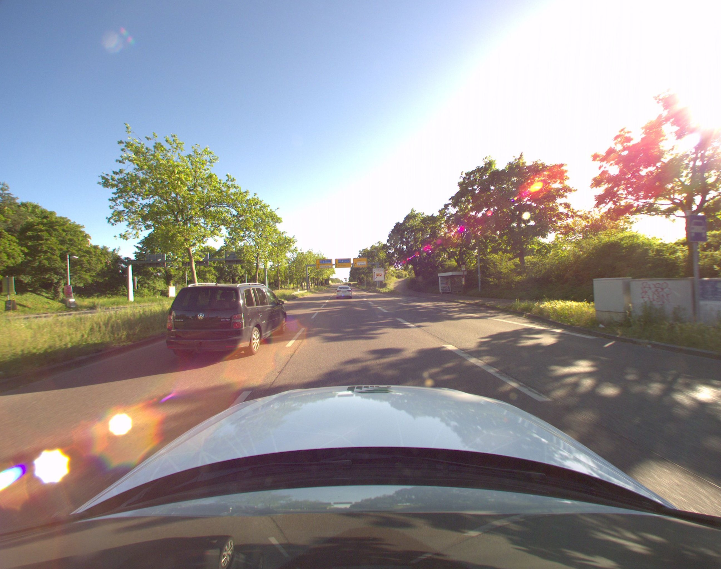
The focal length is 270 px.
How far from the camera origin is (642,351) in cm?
545

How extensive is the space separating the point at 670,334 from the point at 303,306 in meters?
17.0

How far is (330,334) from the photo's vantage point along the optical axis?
8127 millimetres

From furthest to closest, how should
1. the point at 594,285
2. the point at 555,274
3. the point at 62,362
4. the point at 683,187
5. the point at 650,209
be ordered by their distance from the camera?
the point at 555,274 > the point at 650,209 > the point at 683,187 > the point at 594,285 > the point at 62,362

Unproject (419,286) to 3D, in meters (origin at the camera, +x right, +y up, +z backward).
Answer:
(8.24, -0.49, -41.13)

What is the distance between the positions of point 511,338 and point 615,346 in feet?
6.52

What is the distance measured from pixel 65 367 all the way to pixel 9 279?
34.2 m

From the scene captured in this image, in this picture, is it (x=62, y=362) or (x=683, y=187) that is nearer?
(x=62, y=362)

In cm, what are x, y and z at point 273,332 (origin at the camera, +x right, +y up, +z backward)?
(-273, -143, -793)

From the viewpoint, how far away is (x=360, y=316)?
40.8 feet

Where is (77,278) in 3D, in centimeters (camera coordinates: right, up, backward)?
(-4236, 63, -3969)

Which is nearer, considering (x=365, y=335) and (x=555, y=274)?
(x=365, y=335)

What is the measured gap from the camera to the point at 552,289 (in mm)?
16703

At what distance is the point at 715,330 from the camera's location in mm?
5566

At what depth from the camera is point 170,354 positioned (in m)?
4.71

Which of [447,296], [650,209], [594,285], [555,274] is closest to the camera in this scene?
[594,285]

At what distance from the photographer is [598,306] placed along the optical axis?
8.32 m

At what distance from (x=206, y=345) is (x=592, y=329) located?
9.44 m

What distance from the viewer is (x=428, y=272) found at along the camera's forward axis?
4025cm

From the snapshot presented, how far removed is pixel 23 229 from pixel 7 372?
4303 centimetres

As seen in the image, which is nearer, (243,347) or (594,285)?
(243,347)

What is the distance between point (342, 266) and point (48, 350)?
5248 cm

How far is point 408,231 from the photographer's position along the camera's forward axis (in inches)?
1468
